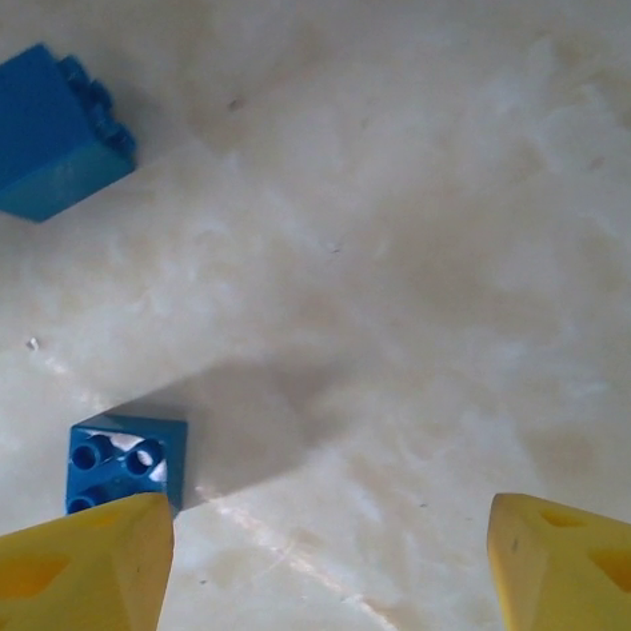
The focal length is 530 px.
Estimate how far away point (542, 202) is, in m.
0.18
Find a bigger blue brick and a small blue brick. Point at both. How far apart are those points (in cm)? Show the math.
Bigger blue brick: at (31, 130), depth: about 14.6 cm
Small blue brick: at (124, 463), depth: about 15.4 cm
Difference in the image plane: about 9.9 cm
Depth difference = 15.4 - 14.6 = 0.8 cm
Total distance = sqrt(difference in the image plane^2 + depth difference^2) = sqrt(9.9^2 + 0.8^2) = 9.9 cm
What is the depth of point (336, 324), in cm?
17.7
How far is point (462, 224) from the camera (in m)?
0.18
